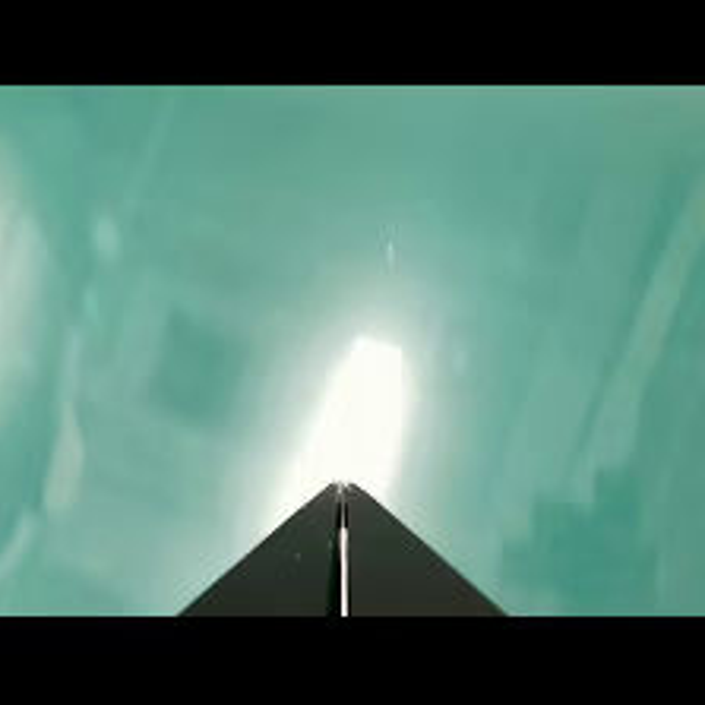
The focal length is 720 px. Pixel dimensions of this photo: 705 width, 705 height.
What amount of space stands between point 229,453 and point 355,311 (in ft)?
0.334

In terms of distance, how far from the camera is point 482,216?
1.222 ft

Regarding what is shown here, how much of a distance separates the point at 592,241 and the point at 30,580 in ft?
1.149

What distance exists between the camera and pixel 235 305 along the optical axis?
39.9 centimetres

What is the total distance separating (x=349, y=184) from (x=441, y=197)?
51mm

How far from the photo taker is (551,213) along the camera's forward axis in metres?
0.362

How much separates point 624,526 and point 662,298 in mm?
105

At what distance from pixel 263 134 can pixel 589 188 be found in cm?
17.7

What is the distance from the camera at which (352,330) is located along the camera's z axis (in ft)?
1.253

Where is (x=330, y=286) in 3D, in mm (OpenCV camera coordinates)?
(-12, -35, 389)

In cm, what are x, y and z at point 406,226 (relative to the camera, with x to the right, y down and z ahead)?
(2.8, -6.6, 38.4)

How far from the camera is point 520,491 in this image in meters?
0.348

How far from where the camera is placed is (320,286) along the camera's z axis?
39.1 cm

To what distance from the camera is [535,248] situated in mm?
363

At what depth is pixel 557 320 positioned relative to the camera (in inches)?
13.97

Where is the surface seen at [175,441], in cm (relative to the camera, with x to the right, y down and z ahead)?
(-9.7, 4.9, 39.1)

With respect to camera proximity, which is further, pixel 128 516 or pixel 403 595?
pixel 128 516

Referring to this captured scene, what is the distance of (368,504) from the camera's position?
0.153m

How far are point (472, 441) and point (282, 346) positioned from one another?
0.111m
